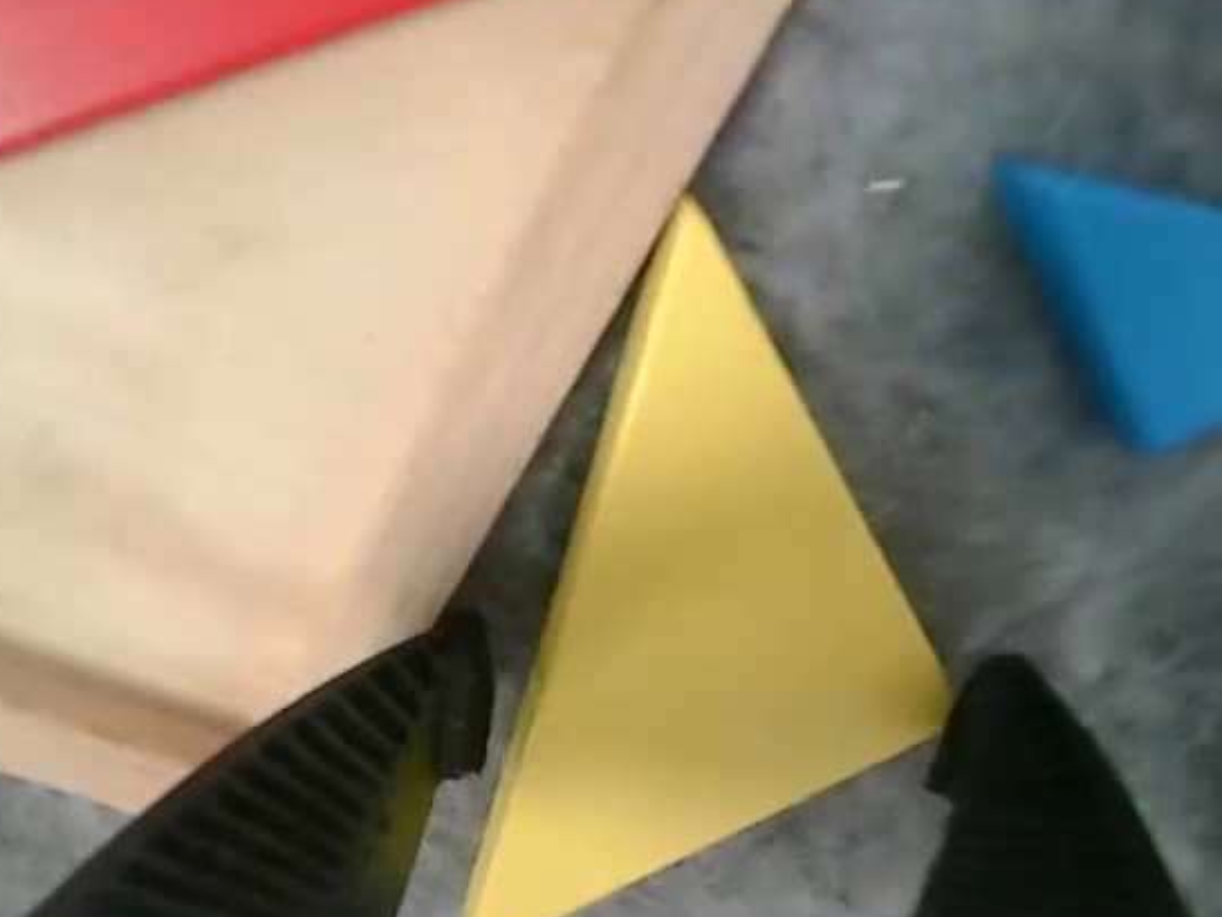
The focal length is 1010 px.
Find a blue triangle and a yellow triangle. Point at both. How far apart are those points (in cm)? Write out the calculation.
Blue triangle: pixel (1133, 297), depth ≈ 9.7 cm
Yellow triangle: pixel (720, 588), depth ≈ 11.0 cm
Offset in the image plane ≈ 4.7 cm
Depth offset = 11.0 - 9.7 = 1.3 cm
Total distance = sqrt(offset in the image plane^2 + depth offset^2) = sqrt(4.7^2 + 1.3^2) = 4.9 cm
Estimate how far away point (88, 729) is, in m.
0.123
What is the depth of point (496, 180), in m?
0.099
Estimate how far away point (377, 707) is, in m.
0.102
